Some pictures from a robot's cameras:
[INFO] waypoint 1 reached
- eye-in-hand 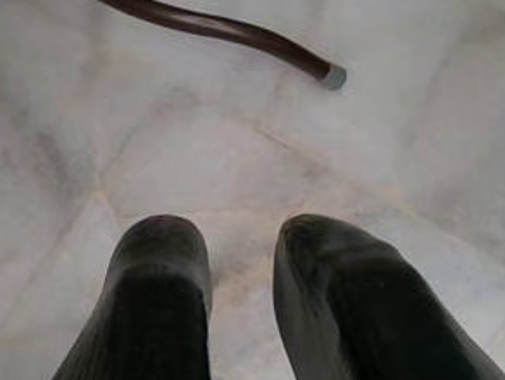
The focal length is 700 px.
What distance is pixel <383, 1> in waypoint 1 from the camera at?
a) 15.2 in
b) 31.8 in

b

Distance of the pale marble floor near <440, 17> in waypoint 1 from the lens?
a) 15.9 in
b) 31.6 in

b

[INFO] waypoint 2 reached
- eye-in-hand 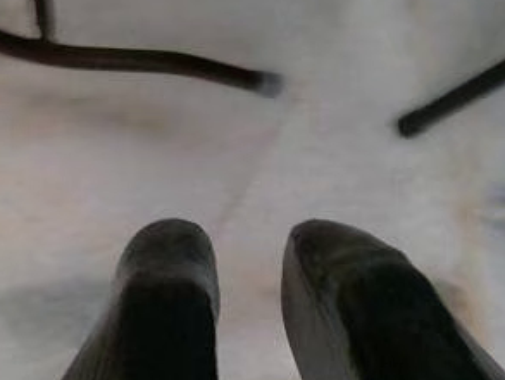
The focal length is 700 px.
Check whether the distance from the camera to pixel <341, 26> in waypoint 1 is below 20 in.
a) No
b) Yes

a

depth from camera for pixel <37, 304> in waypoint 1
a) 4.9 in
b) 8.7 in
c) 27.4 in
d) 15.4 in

c

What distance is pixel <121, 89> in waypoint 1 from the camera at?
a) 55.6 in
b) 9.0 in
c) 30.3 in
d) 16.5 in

c

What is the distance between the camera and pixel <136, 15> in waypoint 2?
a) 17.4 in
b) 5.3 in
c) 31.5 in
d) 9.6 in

c

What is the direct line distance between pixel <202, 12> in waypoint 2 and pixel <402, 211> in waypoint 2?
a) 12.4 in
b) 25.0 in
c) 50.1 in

a

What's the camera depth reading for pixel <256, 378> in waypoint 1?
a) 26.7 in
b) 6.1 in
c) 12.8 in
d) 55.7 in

a

